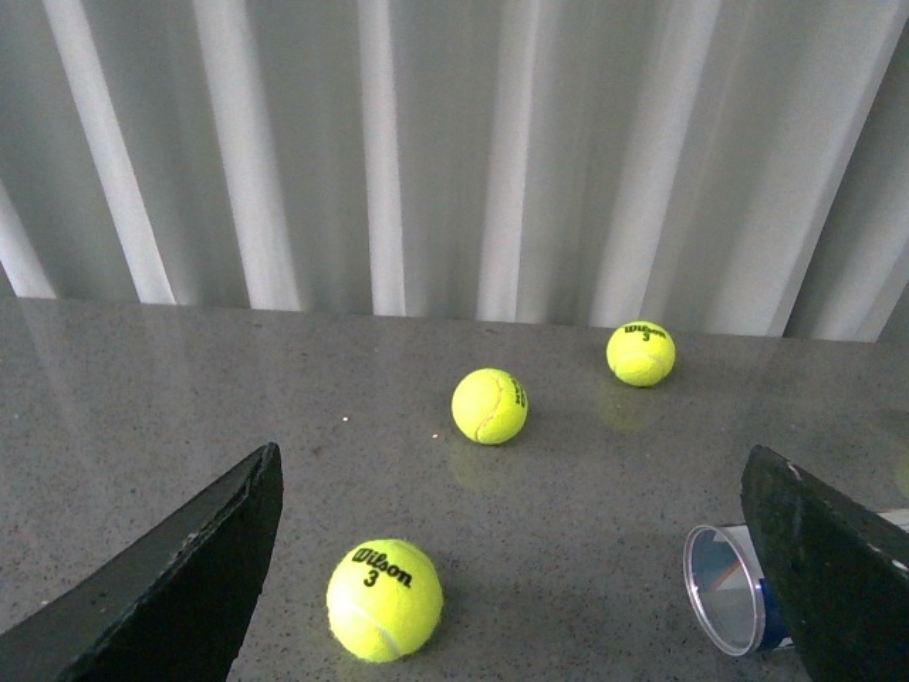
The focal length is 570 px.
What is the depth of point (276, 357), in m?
0.61
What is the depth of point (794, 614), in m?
0.09
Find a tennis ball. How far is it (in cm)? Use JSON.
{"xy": [384, 597], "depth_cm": 30.9}
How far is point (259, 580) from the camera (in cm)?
9.1
